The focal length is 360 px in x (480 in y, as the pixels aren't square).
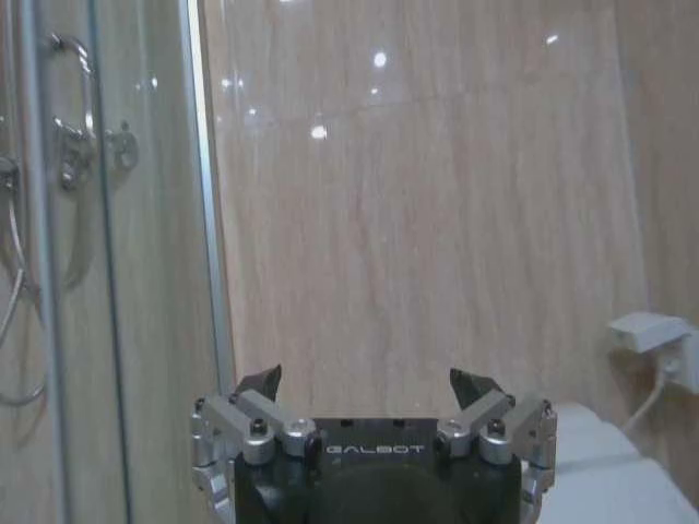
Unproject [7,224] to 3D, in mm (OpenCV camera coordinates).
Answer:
(-795, -78, 810)

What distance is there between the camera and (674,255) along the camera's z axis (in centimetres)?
78.4

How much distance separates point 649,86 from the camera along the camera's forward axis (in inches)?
31.60

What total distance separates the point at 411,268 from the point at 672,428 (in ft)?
2.173

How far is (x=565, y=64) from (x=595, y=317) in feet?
1.541

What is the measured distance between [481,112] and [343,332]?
0.521 m

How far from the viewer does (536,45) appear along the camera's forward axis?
87.4 centimetres

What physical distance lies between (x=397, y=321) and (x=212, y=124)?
0.570 meters

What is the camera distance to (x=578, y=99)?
0.866m

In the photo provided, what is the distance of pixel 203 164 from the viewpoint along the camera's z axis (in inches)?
32.18

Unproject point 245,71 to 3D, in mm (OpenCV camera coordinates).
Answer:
(-270, -367, 875)

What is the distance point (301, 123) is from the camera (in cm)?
86.6

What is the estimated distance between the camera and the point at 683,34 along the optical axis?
0.722 m

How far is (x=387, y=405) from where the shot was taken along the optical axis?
84.5 centimetres

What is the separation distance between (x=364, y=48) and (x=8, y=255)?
0.911 meters

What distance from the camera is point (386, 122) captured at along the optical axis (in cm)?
86.4

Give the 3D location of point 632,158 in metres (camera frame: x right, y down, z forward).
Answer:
(0.680, -0.202, 0.861)

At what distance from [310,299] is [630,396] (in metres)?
0.777
